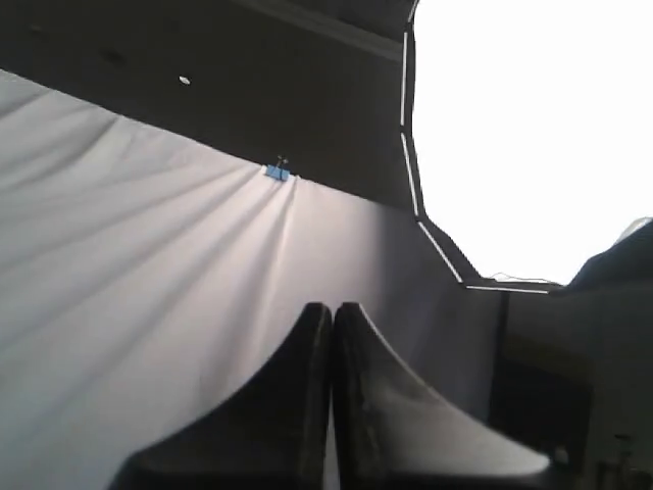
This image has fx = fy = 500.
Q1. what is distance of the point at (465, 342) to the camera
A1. 110.4 cm

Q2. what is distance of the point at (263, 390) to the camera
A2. 7.7 cm

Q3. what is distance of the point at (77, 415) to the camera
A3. 90.4 cm

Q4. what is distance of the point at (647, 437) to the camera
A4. 112.0 cm

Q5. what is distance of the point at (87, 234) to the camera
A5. 99.6 cm

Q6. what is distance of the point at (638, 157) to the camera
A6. 52.2 cm

